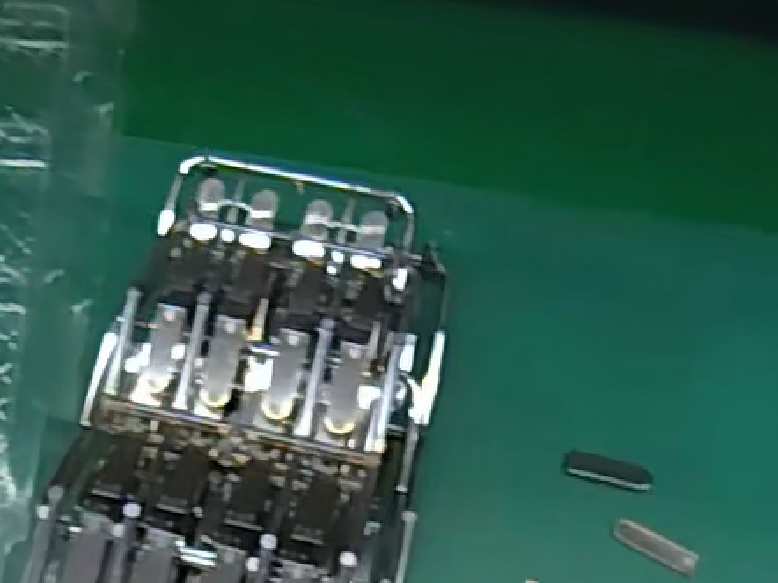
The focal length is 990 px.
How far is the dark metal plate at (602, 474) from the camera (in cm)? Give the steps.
Endpoints: (563, 461), (652, 483)
Real span ≈ 3.1 cm
Apparent span = √((652 − 563)² + (483 − 461)²) = 92 px
Distance = focal length × real span / apparent span = 990 × 3.1 / 92 = 33.4 cm
